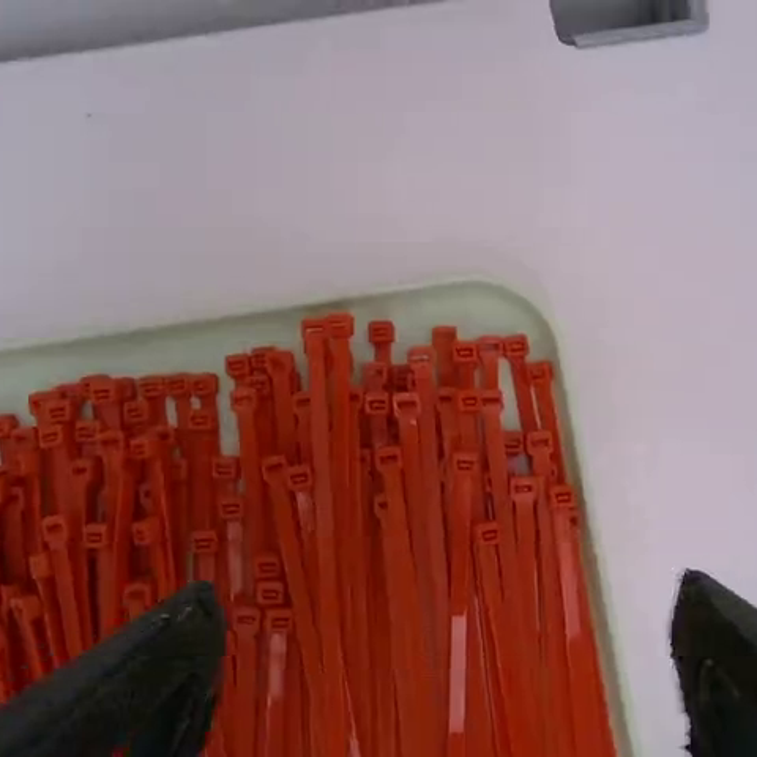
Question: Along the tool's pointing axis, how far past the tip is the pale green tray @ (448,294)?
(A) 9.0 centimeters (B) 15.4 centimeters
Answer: (B)

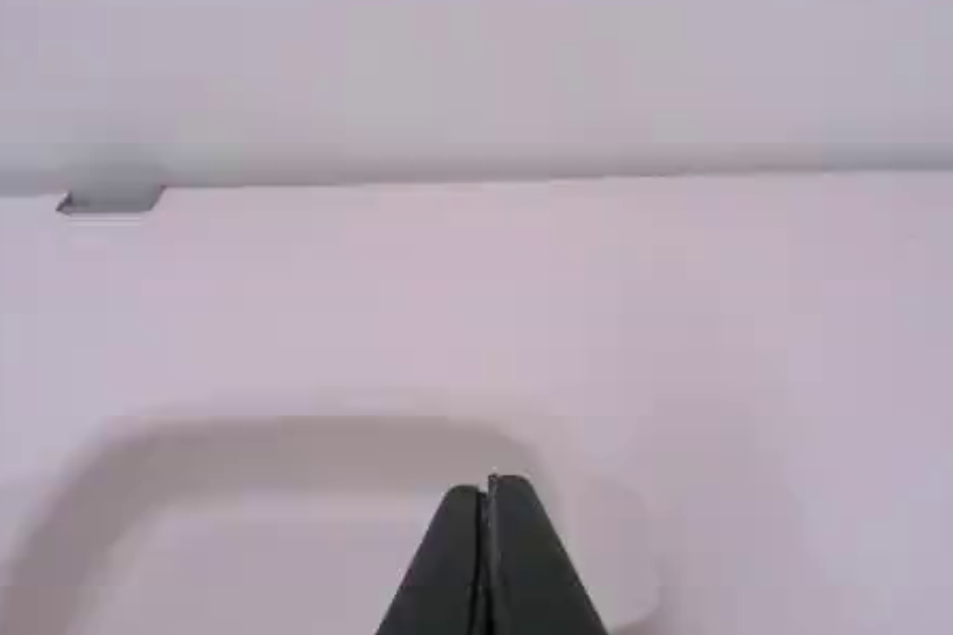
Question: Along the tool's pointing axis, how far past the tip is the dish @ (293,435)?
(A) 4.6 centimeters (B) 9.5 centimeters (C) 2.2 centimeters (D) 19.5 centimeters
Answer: (D)

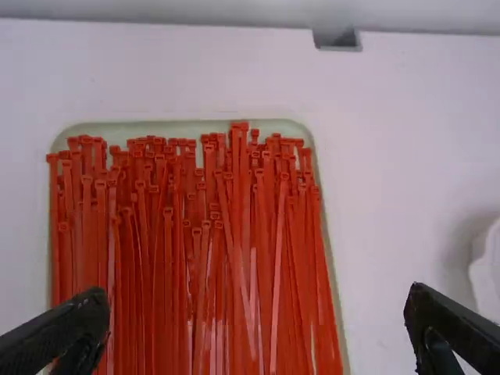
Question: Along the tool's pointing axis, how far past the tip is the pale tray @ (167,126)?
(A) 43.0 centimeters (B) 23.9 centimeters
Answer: (B)

